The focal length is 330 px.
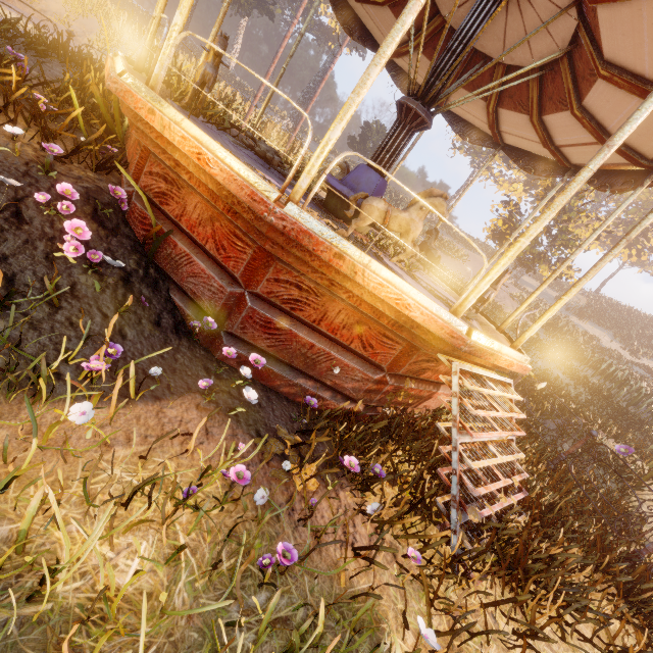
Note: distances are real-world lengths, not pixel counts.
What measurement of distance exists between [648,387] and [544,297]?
14485 mm

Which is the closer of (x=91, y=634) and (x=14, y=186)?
(x=91, y=634)

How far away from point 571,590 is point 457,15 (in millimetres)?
8441

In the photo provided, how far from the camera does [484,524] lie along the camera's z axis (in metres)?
3.28

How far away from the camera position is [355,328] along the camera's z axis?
11.2 ft

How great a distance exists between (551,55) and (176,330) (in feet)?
21.0

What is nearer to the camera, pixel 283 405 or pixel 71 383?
pixel 71 383

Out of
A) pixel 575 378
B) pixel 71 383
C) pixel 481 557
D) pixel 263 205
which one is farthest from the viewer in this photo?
pixel 575 378

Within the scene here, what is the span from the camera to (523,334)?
450cm

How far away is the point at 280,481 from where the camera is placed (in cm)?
272

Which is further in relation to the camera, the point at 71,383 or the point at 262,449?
the point at 262,449

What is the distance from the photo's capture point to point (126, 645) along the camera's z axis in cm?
139

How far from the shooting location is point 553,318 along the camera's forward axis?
22.9 meters

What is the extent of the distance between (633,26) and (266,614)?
6.05 metres

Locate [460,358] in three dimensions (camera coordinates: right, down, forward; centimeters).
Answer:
(160, 38, 390)

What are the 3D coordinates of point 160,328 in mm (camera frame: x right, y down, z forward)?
(-1663, 15, 3275)

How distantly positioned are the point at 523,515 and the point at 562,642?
136cm

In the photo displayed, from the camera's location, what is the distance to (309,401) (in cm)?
341

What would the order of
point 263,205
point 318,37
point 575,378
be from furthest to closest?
point 318,37
point 575,378
point 263,205

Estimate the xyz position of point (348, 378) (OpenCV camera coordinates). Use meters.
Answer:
(0.25, 0.58, 3.70)

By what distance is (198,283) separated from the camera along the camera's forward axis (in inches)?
134

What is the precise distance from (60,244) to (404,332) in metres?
3.20

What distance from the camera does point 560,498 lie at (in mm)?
5918
